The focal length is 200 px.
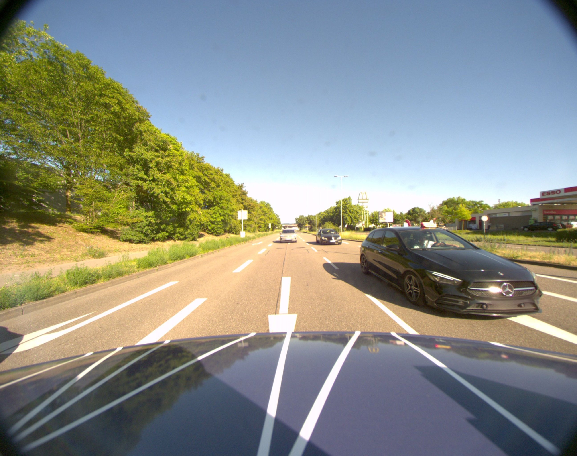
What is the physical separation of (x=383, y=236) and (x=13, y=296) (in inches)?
349

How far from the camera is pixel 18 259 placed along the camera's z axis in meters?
8.01

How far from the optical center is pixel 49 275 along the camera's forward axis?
7060 mm

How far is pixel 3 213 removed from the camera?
35.5 feet

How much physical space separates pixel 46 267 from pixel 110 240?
5587 millimetres

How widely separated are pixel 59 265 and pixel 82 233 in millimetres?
5008

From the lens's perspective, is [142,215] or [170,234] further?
[170,234]

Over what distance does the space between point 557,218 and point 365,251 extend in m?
51.5

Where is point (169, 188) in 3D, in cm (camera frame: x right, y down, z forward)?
(-888, -304, 1493)

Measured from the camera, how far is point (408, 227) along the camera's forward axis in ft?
204

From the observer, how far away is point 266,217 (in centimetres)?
7370

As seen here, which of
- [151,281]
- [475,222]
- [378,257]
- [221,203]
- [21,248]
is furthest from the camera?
[475,222]

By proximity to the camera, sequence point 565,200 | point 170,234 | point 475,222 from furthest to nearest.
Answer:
point 475,222
point 565,200
point 170,234

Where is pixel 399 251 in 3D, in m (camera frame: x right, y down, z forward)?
(2.97, 0.58, 5.46)

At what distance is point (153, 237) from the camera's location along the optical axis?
15069mm

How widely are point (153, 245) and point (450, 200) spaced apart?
261 ft

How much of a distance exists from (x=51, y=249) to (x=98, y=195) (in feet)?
17.9

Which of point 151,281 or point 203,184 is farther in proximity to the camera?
point 203,184

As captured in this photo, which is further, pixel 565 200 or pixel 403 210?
pixel 403 210

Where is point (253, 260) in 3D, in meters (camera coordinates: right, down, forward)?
(-1.95, 1.65, 11.02)

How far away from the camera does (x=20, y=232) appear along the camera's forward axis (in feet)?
32.2

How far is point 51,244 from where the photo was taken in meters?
10.0

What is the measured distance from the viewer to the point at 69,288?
17.1 ft
